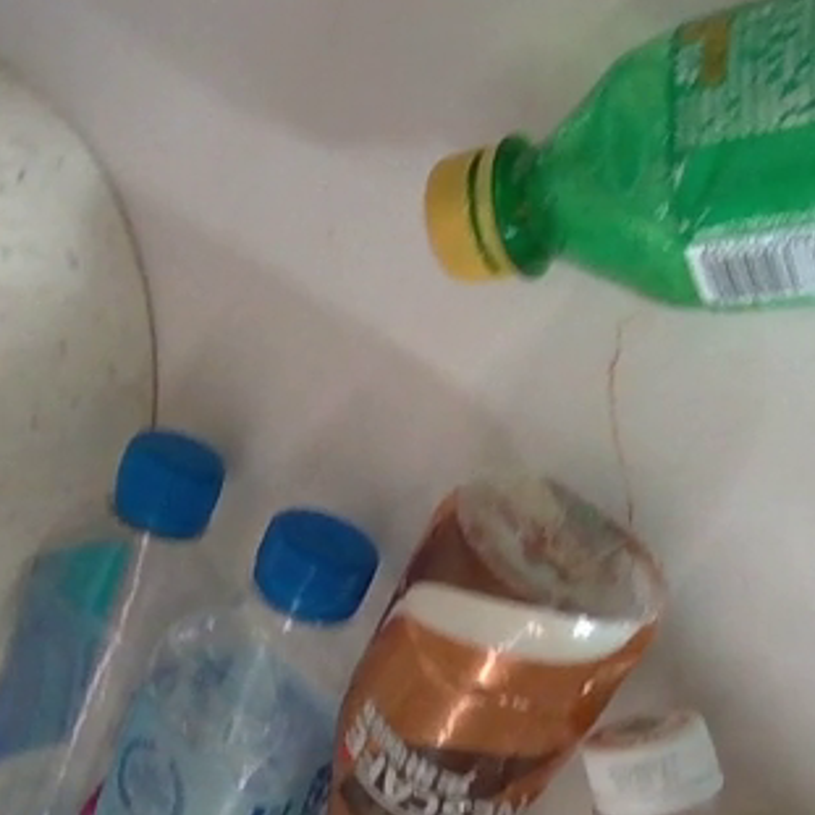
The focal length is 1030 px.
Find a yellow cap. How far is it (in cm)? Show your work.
Position in the image: (454, 216)
Edge pixels: (455, 157), (477, 278)
Size in the image = sqrt((477 - 455)^2 + (278 - 157)^2) = 123 px
Actual size: about 2.7 cm
Depth = focal length * actual size / size in the image = 1030 * 2.7 / 123 = 22.6 cm
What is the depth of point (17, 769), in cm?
33.8
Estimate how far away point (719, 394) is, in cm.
25.0
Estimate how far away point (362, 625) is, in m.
0.29
